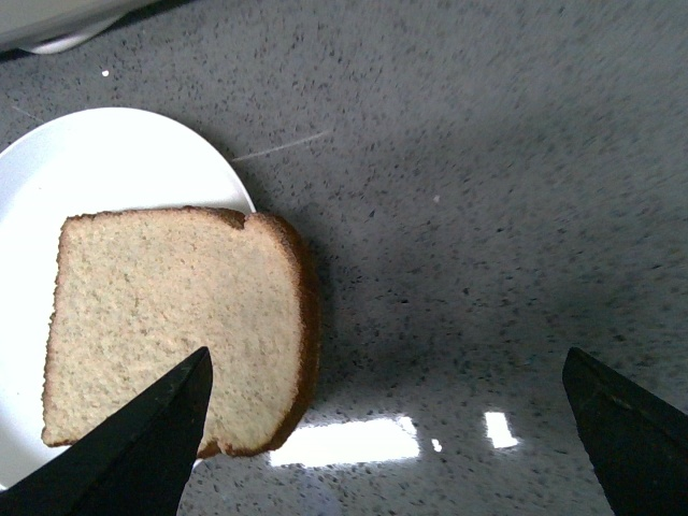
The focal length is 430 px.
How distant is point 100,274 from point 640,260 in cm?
23.0

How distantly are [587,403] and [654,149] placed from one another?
13.1 centimetres

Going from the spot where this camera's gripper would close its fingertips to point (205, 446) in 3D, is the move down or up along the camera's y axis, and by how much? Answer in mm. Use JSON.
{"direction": "down", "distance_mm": 45}

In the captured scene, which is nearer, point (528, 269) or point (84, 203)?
point (528, 269)

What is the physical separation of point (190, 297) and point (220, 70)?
12.1 cm

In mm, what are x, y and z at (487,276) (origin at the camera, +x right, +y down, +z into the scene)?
(60, 6, 178)

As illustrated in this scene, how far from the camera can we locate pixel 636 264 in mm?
167

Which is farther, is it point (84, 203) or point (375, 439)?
point (84, 203)

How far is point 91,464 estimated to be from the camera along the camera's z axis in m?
0.064

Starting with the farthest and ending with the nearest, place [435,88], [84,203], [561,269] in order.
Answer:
[84,203], [435,88], [561,269]

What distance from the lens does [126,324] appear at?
18.5 centimetres

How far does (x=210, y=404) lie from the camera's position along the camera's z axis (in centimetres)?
16.1

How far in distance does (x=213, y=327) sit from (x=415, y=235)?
0.092m

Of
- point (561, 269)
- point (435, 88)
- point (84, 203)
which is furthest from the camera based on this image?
point (84, 203)

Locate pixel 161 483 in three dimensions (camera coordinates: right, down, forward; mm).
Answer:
(-34, 41, 79)

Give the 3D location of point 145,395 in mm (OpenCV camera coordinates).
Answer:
(-38, 25, 81)

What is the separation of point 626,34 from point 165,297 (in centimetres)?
22.4

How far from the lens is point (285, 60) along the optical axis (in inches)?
8.31

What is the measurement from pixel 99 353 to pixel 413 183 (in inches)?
6.22

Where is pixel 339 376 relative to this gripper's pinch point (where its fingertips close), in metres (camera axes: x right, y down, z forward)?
(-0.010, 0.027, 0.086)

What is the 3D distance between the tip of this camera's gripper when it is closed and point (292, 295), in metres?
0.063

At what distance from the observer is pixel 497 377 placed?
0.173m

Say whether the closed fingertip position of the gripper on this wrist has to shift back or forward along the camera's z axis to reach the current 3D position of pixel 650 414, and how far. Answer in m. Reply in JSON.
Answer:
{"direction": "back", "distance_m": 0.024}

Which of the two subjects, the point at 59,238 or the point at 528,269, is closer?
the point at 528,269

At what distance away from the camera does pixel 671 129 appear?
170 mm

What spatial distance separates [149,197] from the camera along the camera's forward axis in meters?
0.214

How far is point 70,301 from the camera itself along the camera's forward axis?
0.198 meters
